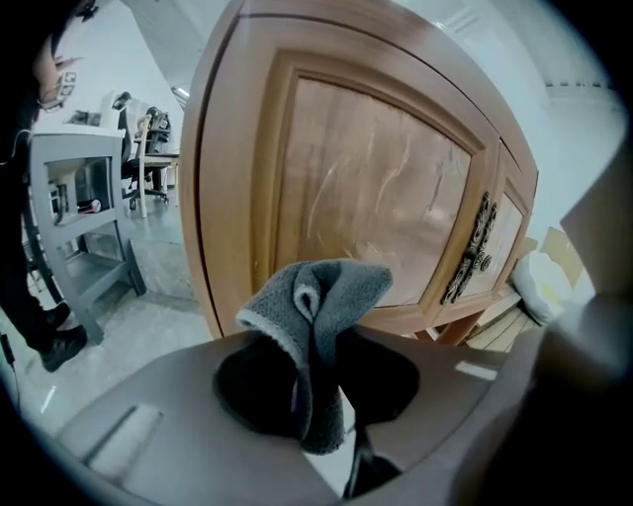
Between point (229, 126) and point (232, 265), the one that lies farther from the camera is point (232, 265).
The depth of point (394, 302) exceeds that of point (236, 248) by 2 in.
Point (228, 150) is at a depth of 3 in.
